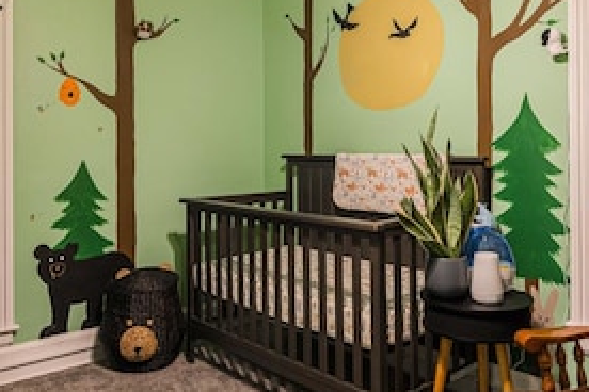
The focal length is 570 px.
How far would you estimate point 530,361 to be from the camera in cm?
261

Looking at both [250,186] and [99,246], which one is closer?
[99,246]

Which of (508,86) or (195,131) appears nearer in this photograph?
(508,86)

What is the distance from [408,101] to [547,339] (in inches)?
62.0

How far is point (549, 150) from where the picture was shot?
2.47m

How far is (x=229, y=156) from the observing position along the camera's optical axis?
3.83 m

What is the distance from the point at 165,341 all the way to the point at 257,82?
1821 mm

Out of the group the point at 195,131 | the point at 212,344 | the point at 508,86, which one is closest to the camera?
the point at 508,86

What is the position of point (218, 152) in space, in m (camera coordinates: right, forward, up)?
(-0.50, 3.77, 0.30)

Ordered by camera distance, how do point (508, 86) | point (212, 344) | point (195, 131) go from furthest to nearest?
1. point (195, 131)
2. point (212, 344)
3. point (508, 86)

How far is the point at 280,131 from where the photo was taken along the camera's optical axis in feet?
12.6

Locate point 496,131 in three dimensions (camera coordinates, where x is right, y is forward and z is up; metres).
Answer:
(0.95, 2.66, 0.31)

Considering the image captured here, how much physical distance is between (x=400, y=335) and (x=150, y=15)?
7.72 feet

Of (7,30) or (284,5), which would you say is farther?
(284,5)

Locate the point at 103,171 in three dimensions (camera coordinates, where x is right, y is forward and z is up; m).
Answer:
(-1.09, 3.29, 0.15)

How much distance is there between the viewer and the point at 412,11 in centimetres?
297

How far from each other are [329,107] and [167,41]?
1079 millimetres

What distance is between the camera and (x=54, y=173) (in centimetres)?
311

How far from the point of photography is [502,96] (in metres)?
2.62

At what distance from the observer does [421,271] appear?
2791mm

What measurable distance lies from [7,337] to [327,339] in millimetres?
1682

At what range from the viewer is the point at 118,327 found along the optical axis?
307cm

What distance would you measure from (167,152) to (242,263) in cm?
107
